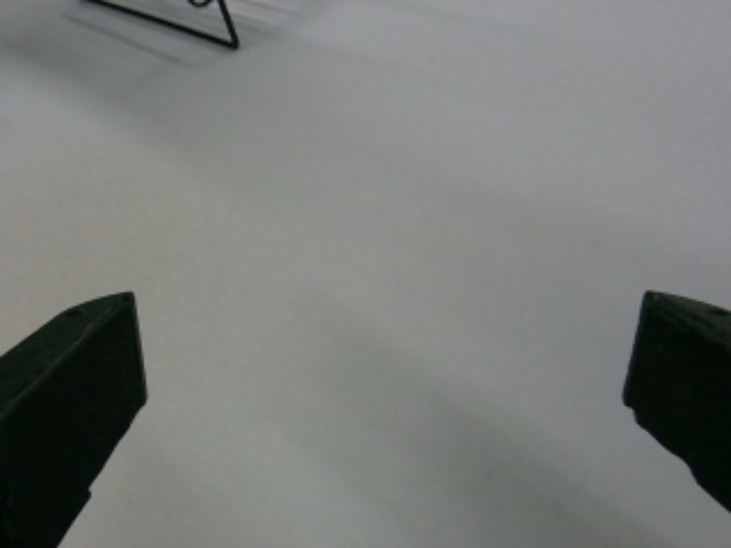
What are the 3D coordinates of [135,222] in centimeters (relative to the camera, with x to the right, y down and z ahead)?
(-10.5, -2.4, 22.2)

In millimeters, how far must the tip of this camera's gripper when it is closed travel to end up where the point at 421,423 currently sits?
58

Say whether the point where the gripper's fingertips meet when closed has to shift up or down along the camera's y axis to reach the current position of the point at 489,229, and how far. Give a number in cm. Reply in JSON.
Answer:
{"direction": "up", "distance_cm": 2.4}

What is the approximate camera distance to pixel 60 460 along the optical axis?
0.07m

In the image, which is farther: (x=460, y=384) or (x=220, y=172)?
(x=220, y=172)

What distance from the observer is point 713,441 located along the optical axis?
75mm

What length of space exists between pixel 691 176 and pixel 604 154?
0.03 meters

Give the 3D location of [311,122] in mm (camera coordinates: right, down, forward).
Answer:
(-27, -77, 250)

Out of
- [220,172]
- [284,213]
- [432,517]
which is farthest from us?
[220,172]

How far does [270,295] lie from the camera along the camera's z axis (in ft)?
0.62

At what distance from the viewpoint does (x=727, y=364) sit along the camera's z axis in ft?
0.24

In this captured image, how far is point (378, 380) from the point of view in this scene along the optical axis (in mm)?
163

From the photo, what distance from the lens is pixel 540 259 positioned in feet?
0.60

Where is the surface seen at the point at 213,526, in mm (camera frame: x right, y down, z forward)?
(-44, 73, 141)

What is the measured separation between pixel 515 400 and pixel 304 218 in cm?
11.1

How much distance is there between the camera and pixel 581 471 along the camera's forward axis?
0.14m

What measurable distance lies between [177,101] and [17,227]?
109 millimetres

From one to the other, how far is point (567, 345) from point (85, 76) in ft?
1.07

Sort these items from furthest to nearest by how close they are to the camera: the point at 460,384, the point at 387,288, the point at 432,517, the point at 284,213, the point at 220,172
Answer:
the point at 220,172 > the point at 284,213 > the point at 387,288 > the point at 460,384 > the point at 432,517

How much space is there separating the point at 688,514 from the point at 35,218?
27.9 centimetres

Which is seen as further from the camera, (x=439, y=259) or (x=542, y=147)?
(x=542, y=147)

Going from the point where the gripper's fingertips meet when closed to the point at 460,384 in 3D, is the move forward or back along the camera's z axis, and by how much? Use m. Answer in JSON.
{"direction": "forward", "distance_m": 0.046}

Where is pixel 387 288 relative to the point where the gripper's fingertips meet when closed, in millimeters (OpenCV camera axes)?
(5, -1, 71)

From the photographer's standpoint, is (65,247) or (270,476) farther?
(65,247)

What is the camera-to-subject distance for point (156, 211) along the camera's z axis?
22.5cm

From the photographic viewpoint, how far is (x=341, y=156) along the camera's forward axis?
231 millimetres

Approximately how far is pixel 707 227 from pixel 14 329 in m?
0.27
